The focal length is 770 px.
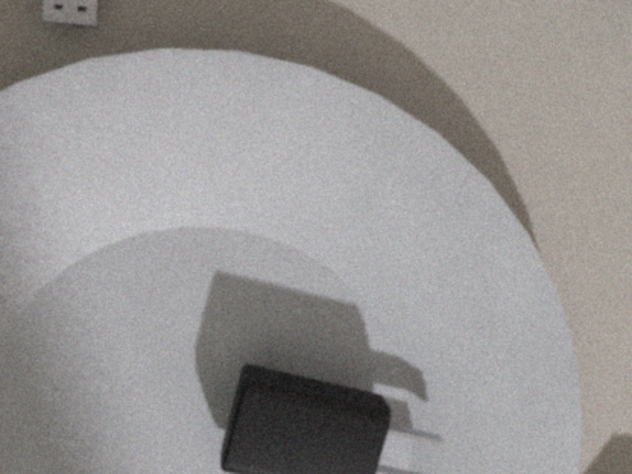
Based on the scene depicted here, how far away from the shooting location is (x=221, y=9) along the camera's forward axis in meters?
0.217

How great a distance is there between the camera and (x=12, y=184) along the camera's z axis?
0.204 meters

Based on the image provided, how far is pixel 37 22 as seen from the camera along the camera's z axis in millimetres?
212

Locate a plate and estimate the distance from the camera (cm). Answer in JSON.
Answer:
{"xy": [119, 336], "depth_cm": 21.9}

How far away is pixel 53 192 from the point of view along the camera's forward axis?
207 millimetres

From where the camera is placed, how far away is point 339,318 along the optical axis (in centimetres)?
22.6

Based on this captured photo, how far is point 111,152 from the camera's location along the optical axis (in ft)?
0.677

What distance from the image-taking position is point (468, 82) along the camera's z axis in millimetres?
227

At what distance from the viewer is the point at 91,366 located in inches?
8.63

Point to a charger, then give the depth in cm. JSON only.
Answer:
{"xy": [312, 435], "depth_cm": 20.7}
